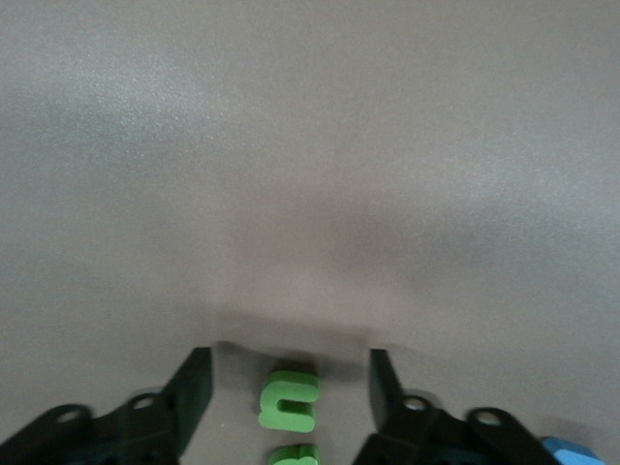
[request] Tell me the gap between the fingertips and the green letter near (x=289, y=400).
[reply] 0.4 inches
